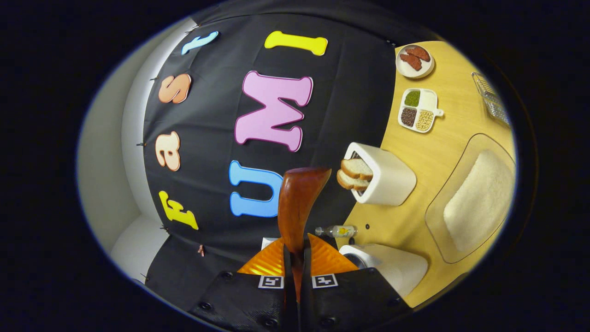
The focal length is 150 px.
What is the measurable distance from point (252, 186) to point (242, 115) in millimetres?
381

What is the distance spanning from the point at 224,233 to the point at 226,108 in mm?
786

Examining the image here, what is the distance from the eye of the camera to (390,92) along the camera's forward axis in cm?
50.1

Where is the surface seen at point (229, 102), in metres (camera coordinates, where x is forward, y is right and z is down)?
(0.530, -0.287, -0.325)

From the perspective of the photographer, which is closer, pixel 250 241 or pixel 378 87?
pixel 378 87

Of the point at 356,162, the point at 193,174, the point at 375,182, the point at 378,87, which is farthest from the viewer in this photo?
the point at 193,174

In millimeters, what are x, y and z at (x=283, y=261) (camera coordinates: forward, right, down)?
(87, -9, 75)

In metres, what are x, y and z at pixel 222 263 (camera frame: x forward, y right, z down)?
(0.752, -0.523, 0.767)

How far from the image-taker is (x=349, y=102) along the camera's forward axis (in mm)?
537

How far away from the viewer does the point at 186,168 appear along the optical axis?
0.647 metres

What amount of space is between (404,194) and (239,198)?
2.360 feet

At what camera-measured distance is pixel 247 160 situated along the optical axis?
64.1cm

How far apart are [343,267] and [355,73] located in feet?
2.345

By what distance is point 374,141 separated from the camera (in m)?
0.603

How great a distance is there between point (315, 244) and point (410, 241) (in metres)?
0.383

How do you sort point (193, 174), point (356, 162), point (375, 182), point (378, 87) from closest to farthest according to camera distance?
point (375, 182) → point (356, 162) → point (378, 87) → point (193, 174)

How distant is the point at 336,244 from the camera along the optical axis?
2.657 ft

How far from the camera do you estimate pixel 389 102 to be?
521 mm

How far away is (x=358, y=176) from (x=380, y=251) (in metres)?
0.243

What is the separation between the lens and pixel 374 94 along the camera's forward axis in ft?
1.683

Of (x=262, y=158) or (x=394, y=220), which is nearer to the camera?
(x=394, y=220)

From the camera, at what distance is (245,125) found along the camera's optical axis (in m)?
0.575
